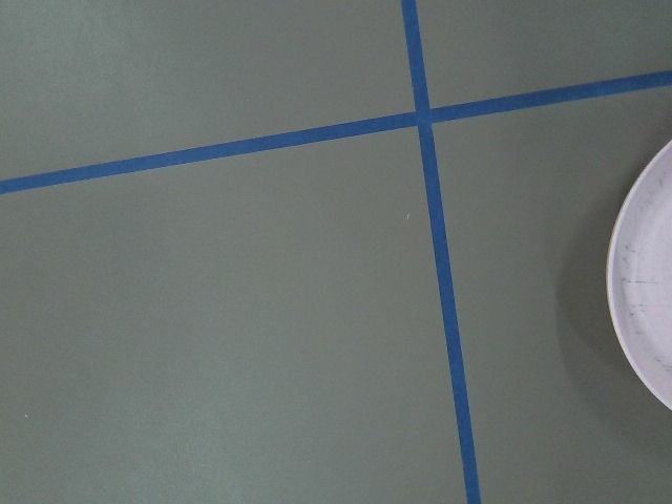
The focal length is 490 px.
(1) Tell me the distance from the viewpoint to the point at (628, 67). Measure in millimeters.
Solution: Along the camera's viewing axis, the point at (628, 67) is 325 mm out.
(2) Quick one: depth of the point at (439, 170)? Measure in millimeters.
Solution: In this image, the depth of the point at (439, 170) is roughly 343 mm.
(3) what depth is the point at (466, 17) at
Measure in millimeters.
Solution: The point at (466, 17) appears at a camera distance of 332 mm.
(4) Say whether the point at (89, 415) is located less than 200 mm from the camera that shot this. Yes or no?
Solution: No
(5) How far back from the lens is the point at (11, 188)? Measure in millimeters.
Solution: Measured from the camera, the point at (11, 188) is 372 mm away.
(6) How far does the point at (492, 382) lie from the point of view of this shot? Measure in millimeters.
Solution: The point at (492, 382) has a depth from the camera of 353 mm.
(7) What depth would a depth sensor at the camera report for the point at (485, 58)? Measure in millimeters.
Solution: Relative to the camera, the point at (485, 58) sits at a depth of 333 mm.
